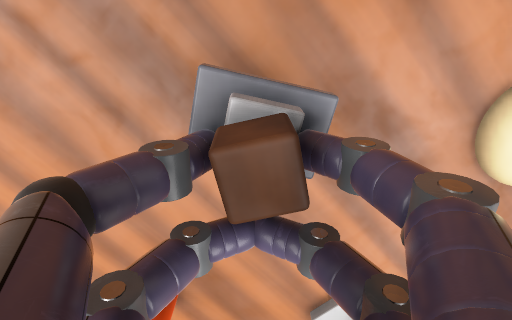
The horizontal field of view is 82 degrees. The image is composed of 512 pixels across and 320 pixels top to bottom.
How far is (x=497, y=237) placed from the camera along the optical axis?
0.205 ft

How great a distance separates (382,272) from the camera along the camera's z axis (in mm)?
115

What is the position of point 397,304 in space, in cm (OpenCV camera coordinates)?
(4.8, 4.9, 9.9)

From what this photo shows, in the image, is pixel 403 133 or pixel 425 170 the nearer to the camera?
pixel 425 170

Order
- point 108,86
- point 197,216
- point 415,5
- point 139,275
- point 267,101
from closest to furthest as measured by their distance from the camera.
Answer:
point 139,275, point 267,101, point 415,5, point 108,86, point 197,216

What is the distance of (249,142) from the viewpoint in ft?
0.346

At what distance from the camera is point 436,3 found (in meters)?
0.182

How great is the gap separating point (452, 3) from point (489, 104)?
0.076 m

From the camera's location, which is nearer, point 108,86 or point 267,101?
point 267,101

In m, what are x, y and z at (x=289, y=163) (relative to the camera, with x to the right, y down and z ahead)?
(0.012, 0.001, 0.108)

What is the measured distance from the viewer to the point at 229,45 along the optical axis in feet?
0.633

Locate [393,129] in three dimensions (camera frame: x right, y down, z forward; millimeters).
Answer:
(101, -22, 214)

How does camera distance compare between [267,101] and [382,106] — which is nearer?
[267,101]

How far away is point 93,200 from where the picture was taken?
87 mm

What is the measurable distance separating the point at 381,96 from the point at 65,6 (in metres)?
0.215

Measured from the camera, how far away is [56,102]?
0.685 ft

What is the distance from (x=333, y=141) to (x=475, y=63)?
145mm

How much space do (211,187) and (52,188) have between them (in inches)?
6.08

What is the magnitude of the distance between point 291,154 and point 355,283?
0.055 meters

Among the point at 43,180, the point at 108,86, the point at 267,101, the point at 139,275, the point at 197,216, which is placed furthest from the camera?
the point at 197,216

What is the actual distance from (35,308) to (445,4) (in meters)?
0.238

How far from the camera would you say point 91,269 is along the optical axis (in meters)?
0.069

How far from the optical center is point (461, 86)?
20.2cm
